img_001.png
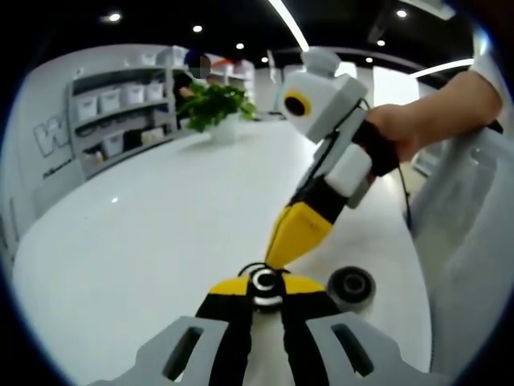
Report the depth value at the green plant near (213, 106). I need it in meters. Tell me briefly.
The depth is 0.609 m.
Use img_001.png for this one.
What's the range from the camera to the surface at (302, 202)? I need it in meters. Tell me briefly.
Its depth is about 0.104 m.
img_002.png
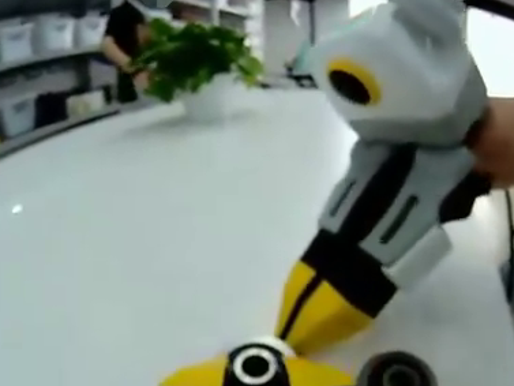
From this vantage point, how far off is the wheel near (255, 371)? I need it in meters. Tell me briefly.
Maybe 0.114 m.
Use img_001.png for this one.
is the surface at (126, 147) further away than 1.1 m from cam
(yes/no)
yes
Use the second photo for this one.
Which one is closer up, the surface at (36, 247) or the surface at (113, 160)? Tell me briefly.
the surface at (36, 247)
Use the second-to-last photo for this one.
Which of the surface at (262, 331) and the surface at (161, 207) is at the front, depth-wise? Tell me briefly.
The surface at (262, 331), it seems.
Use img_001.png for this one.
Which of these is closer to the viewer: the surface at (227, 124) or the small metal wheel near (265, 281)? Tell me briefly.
It's the small metal wheel near (265, 281).
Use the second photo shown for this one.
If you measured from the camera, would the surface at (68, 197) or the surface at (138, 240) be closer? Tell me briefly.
The surface at (138, 240) is nearer the lens.
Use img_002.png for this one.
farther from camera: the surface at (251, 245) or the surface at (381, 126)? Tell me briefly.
My answer is the surface at (251, 245).
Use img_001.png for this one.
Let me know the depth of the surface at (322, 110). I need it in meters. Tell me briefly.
It's about 0.124 m away.
